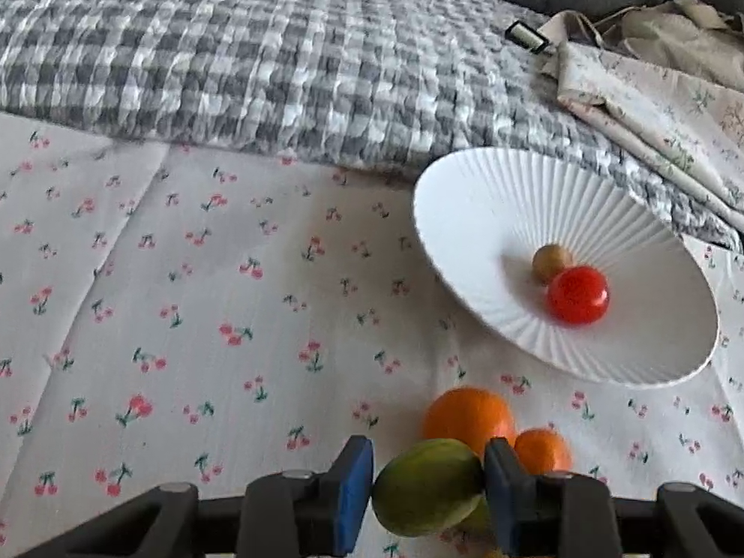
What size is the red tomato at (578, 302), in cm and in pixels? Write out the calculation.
Actual size ≈ 3.6 cm
Edges: (578, 266), (578, 324)
Apparent size = 324 - 266 = 58 px
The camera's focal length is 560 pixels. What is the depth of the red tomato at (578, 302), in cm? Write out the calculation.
Depth = focal length × actual size / apparent size = 560 × 3.6 / 58 = 34.8 cm
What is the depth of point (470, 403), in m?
0.242
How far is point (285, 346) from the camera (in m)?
0.280
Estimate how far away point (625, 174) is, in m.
0.443
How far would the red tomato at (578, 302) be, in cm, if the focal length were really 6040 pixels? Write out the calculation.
Depth = focal length × actual size / apparent size = 6040 × 3.6 / 58 = 374.9 cm
